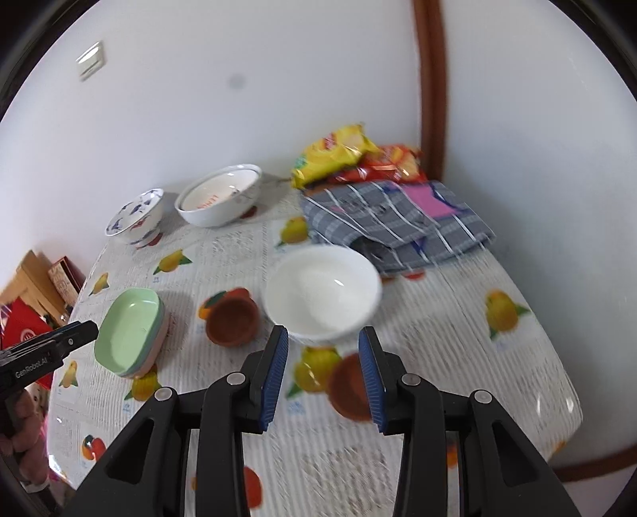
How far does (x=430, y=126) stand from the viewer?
515mm

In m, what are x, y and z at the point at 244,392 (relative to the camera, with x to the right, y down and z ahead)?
(-0.026, 0.041, 0.072)

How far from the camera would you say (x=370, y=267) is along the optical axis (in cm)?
26.6

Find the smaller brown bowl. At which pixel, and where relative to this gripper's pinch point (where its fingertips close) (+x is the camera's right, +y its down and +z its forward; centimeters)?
(348, 391), offset (2.3, 7.9, 8.7)

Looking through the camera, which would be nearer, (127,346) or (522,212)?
(127,346)

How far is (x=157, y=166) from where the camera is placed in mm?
483

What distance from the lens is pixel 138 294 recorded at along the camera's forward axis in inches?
12.51

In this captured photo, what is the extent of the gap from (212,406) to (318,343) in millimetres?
173

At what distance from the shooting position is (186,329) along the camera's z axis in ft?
1.003

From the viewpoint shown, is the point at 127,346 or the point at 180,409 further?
the point at 127,346

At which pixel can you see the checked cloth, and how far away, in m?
[393, 219], 0.369 m

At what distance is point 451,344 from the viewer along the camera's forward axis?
9.75 inches

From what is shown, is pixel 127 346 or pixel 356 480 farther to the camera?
pixel 127 346

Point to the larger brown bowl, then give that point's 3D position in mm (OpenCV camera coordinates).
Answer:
[233,320], at (-114, 62, 292)

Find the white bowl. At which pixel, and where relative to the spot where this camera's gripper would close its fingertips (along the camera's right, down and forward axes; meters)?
(322, 292), offset (-0.002, -0.010, 0.176)

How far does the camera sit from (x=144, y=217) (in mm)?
412

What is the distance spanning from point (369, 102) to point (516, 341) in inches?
22.76

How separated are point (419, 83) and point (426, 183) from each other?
323mm

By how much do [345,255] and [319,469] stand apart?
236mm

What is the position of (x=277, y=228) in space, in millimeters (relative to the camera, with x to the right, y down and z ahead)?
(-81, -76, 427)

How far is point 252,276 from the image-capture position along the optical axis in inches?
14.15
